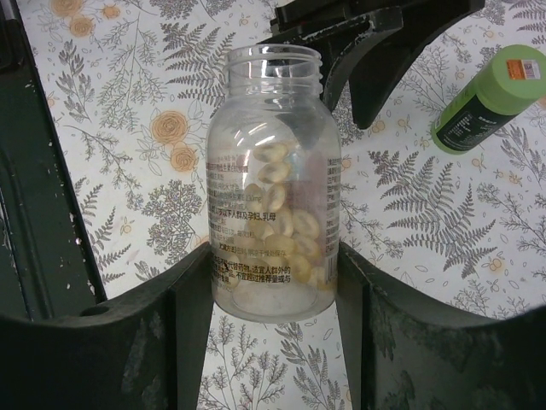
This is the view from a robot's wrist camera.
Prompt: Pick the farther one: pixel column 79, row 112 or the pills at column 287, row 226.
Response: Pixel column 79, row 112.

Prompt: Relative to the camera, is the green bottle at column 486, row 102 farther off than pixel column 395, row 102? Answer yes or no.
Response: No.

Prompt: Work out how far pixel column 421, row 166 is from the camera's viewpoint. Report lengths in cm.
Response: Approx. 35.2 cm.

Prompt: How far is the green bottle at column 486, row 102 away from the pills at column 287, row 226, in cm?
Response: Approx. 25.5 cm.

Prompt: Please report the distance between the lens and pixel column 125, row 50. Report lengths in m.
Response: Approx. 0.385 m.

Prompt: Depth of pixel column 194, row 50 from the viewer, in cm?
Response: Approx. 38.6 cm.

